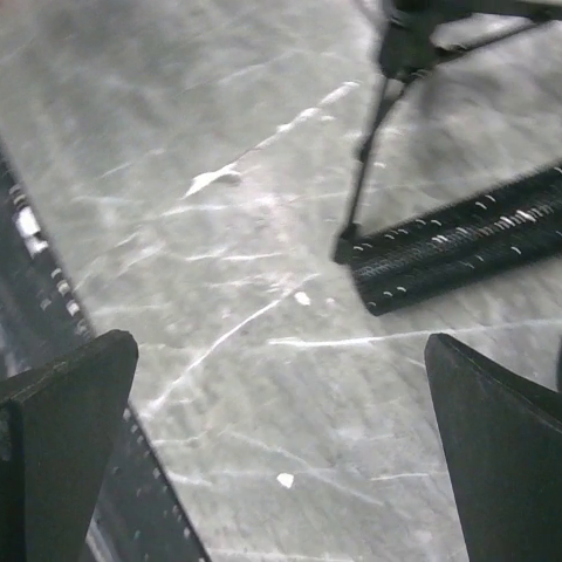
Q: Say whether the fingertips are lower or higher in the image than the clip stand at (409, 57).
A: lower
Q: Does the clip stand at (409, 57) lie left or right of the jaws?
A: right
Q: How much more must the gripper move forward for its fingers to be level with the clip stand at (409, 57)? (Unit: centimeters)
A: 9.6
